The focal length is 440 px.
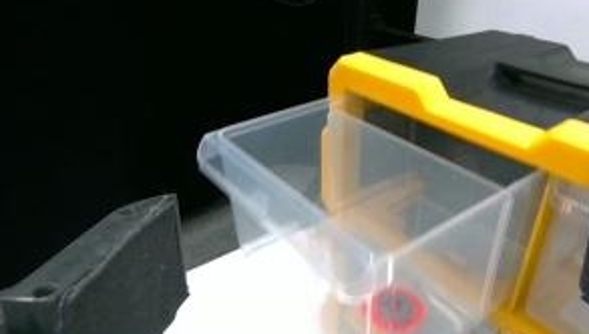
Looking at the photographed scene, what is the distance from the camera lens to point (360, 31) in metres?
1.414

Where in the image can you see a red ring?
(395, 308)

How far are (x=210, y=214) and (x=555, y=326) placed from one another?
1.658m

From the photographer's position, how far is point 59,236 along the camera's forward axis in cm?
145.5

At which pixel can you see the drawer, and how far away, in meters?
(362, 214), 0.251 meters

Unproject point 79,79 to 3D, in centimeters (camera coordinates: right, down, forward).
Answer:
(-58.8, -24.0, 128.6)

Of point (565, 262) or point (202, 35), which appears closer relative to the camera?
point (565, 262)

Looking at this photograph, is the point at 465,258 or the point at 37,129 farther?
the point at 37,129

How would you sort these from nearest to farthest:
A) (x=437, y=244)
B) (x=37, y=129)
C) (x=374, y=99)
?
(x=437, y=244)
(x=374, y=99)
(x=37, y=129)

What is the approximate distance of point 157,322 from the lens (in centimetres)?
8.9

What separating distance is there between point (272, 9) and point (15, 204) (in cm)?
98.4

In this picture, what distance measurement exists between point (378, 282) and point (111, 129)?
1.399 meters

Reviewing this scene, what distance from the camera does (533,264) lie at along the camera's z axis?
0.609 ft

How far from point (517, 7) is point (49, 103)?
1390 mm

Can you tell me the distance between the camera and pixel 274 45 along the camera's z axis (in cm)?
157.5

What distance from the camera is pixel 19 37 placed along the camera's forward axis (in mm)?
1170

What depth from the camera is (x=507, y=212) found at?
0.160 metres

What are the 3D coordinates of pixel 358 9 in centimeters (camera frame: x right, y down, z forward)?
(20.6, -49.6, 137.5)

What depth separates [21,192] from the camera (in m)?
1.335
